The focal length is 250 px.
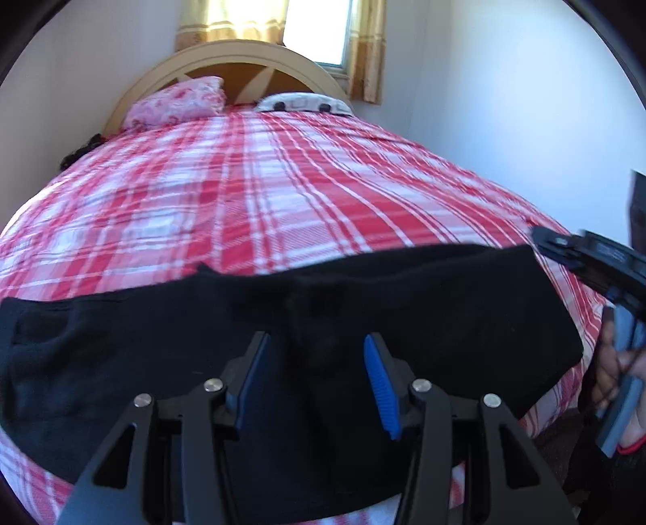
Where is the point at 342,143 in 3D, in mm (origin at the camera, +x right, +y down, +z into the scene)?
(80, -383, 643)

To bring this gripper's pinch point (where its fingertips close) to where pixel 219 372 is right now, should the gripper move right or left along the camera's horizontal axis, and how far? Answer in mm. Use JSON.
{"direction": "left", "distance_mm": 56}

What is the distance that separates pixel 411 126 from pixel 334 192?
2.187m

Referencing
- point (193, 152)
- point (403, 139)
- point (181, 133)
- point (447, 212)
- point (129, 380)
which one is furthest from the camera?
point (403, 139)

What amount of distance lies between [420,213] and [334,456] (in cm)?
24.9

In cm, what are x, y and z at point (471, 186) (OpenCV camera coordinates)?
(38.4, -21.8, 49.1)

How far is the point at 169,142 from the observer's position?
0.611 metres

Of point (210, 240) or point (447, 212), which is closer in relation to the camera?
point (210, 240)

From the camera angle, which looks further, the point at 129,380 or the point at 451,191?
the point at 451,191

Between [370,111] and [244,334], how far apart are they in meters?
2.128

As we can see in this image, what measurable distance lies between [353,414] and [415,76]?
247.5 centimetres

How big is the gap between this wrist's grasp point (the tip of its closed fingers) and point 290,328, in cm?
2.0

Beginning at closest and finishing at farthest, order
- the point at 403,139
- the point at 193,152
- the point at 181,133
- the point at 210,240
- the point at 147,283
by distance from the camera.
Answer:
the point at 147,283 → the point at 210,240 → the point at 193,152 → the point at 181,133 → the point at 403,139

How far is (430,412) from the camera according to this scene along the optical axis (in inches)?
2.40

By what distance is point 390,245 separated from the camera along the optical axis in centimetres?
20.5

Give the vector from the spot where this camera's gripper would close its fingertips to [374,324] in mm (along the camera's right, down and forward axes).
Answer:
(35, -5, 12)

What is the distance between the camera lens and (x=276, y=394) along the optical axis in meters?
0.120

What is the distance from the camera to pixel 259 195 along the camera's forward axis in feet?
1.010

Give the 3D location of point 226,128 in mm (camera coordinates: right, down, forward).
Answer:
(-324, -533, 742)

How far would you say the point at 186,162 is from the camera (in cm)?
41.7

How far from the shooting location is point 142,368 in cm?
12.2

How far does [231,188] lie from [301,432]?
0.326 metres

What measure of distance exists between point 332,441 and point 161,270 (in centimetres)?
20.3

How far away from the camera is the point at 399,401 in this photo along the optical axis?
7.0 centimetres

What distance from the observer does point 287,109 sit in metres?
1.186

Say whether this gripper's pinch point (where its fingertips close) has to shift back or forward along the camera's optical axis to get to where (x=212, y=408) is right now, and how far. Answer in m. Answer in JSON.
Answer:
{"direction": "back", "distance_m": 0.065}
